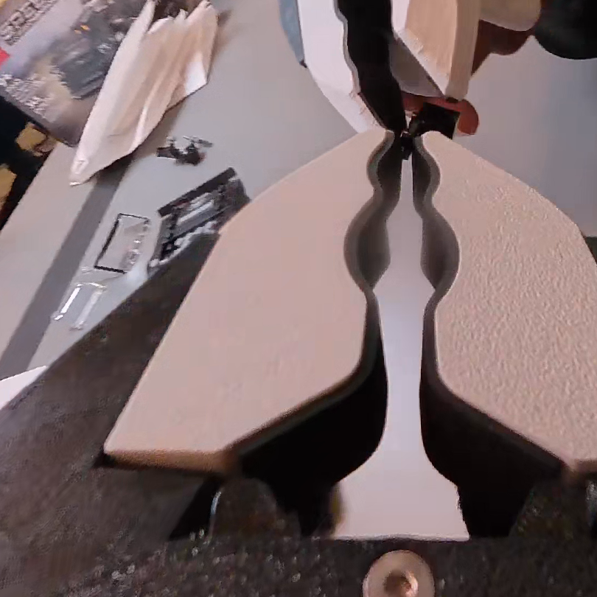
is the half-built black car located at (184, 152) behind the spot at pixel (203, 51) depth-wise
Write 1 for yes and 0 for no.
0
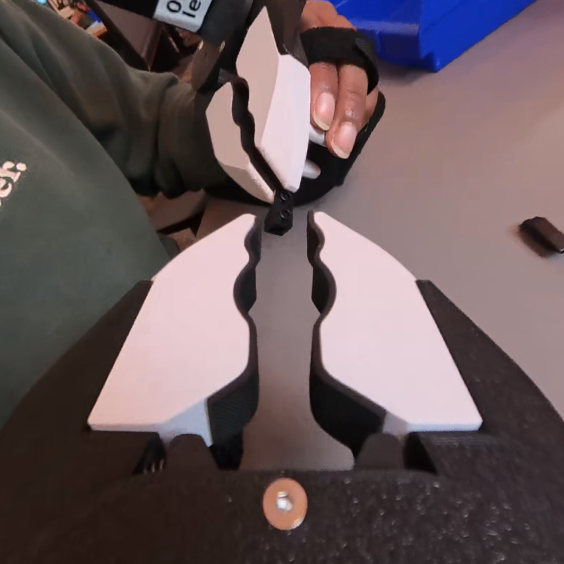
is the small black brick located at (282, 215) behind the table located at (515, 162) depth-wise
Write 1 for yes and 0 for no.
0
